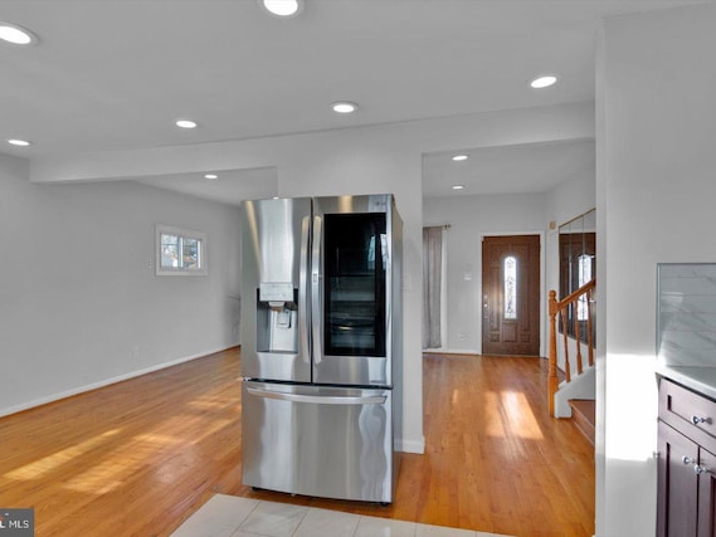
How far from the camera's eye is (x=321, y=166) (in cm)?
317

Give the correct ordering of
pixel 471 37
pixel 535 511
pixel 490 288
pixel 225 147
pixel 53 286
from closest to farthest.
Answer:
1. pixel 471 37
2. pixel 535 511
3. pixel 225 147
4. pixel 53 286
5. pixel 490 288

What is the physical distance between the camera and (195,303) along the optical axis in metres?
6.27

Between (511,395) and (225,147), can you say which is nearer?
(225,147)

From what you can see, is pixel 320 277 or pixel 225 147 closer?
pixel 320 277

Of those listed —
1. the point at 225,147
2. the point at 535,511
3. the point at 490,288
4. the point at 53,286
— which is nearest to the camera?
the point at 535,511

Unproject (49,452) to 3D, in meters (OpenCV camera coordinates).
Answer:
(-2.32, 1.38, 2.96)

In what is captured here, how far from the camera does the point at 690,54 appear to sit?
1.72m

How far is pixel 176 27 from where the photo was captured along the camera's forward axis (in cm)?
183

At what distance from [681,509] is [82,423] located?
423 cm

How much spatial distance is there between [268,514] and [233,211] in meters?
5.79

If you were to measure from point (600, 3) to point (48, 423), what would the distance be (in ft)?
16.2

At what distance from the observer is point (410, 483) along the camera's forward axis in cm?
256

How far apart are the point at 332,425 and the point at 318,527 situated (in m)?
0.50

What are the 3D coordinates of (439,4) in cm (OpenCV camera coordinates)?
(34, -112, 170)

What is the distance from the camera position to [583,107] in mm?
2699

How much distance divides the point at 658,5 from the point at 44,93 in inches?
132

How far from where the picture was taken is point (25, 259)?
12.9 ft

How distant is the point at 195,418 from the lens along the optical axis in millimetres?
3695

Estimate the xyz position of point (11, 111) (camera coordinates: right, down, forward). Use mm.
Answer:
(-2451, -1113, 2782)

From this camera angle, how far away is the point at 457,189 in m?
6.04

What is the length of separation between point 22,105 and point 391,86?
2507mm

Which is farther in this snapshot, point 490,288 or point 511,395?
point 490,288
